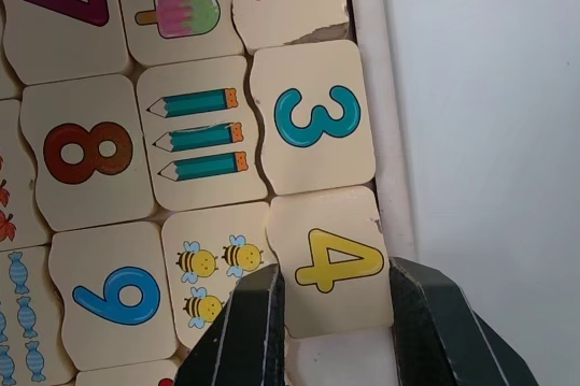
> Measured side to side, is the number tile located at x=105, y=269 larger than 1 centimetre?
yes
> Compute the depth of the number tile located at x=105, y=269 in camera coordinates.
About 10.5 centimetres.
